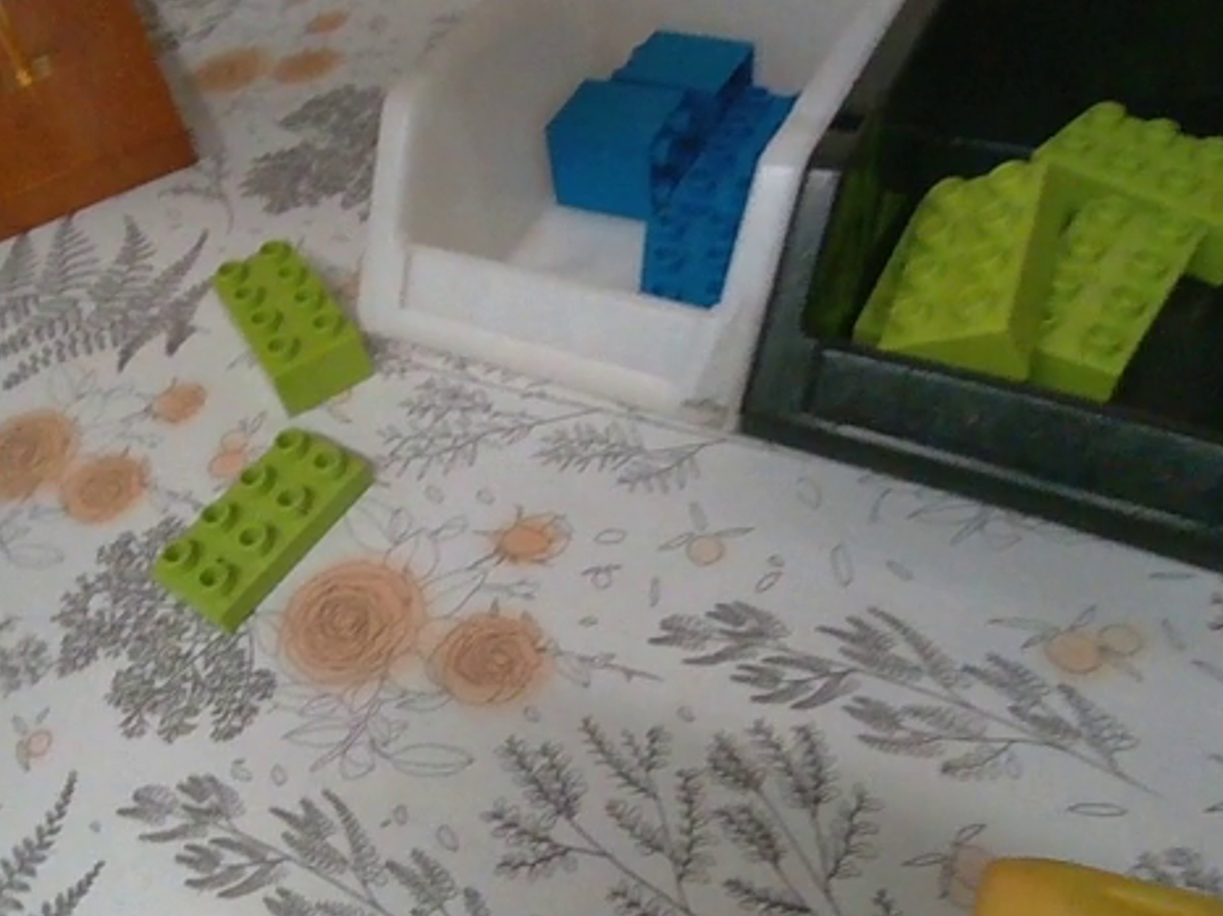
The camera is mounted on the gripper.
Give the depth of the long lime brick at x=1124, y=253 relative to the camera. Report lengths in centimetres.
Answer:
27.8 centimetres.
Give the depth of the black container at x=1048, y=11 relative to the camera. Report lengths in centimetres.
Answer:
30.5 centimetres.
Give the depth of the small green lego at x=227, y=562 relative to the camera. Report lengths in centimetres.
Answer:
29.1 centimetres.
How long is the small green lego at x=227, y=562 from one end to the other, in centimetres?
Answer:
6.3 centimetres.
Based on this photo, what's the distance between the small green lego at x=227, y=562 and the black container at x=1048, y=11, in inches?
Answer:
11.6 inches.
